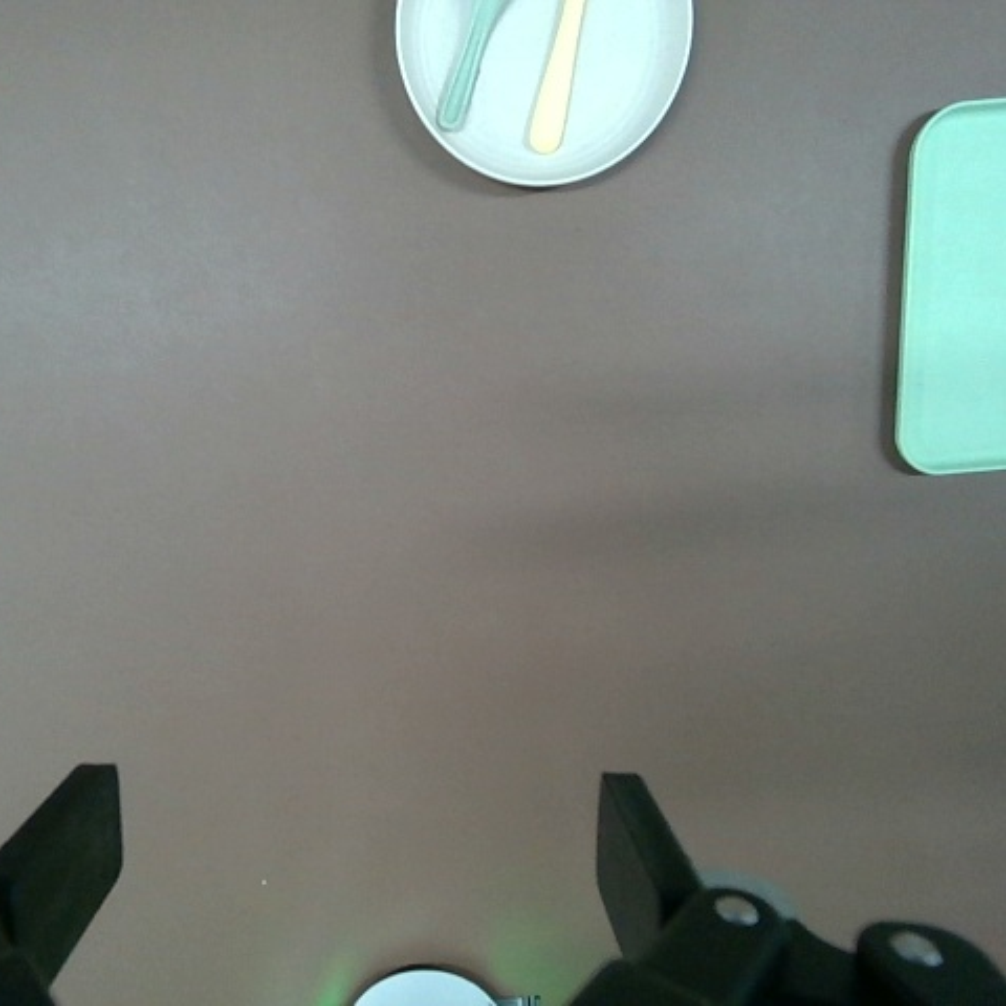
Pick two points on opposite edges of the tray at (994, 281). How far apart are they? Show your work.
Real size ≈ 27.1 cm
Edge pixels: (983, 99), (983, 472)
Apparent size = 472 − 99 = 373 px
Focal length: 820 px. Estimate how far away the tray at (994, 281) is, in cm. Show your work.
Depth = focal length × real size ÷ apparent size = 820 × 27.1 ÷ 373 = 59.6 cm
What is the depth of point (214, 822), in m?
0.69
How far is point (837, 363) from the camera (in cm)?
61.5
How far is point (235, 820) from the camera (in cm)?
69.5
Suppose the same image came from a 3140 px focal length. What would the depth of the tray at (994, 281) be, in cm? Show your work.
Depth = focal length × real size ÷ apparent size = 3140 × 27.1 ÷ 373 = 228.1 cm
